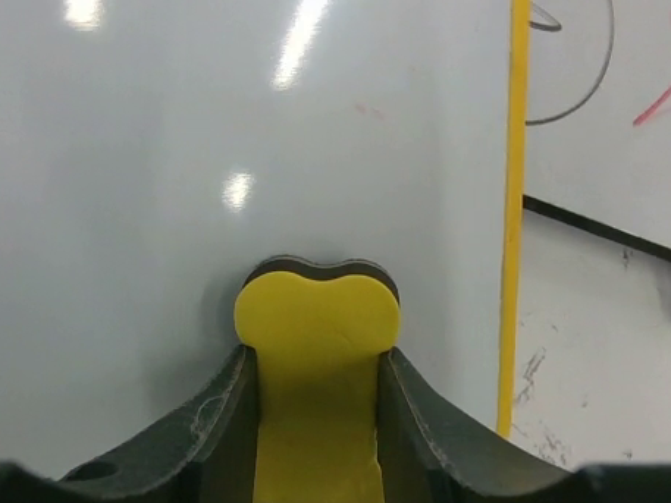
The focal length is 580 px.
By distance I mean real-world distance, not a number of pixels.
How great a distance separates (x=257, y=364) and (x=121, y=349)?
4.0cm

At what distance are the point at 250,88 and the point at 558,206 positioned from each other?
0.163 meters

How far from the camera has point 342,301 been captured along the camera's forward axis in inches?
5.30

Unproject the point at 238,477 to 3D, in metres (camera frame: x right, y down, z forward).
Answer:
(-0.018, 0.043, 0.107)

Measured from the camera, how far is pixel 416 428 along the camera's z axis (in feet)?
0.297

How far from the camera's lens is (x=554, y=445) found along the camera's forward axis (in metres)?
0.244

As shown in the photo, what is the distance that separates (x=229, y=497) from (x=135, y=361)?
65 millimetres

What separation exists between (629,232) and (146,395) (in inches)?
8.55

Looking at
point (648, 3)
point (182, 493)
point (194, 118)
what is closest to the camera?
point (182, 493)

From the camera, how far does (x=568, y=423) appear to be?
0.821 ft

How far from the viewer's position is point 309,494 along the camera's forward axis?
145 mm

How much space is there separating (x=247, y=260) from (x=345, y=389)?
0.043 metres

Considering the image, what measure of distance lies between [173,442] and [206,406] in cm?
1.6

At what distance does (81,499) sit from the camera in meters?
0.040

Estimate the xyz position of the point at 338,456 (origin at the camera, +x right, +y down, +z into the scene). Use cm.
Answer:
(0.1, 5.2, 14.3)

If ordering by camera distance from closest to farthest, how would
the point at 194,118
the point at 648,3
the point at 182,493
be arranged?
the point at 182,493, the point at 194,118, the point at 648,3

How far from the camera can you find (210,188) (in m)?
0.147

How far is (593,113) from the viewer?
0.247 m

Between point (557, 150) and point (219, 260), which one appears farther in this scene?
point (557, 150)

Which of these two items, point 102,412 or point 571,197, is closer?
point 102,412

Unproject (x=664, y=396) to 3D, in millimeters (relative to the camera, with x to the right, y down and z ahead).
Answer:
(156, 69, 270)

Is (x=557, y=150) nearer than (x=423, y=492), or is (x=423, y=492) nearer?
(x=423, y=492)

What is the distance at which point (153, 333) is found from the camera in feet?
0.494
